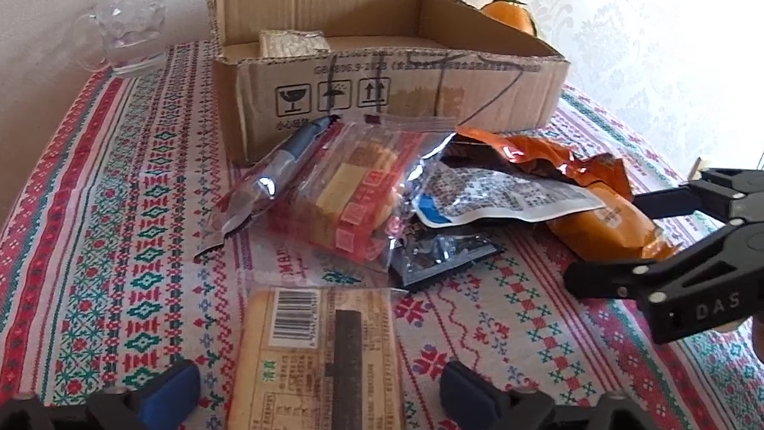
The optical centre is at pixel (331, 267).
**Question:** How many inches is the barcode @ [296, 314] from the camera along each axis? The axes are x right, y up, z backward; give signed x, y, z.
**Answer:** (-0.4, -0.7, -6.1)

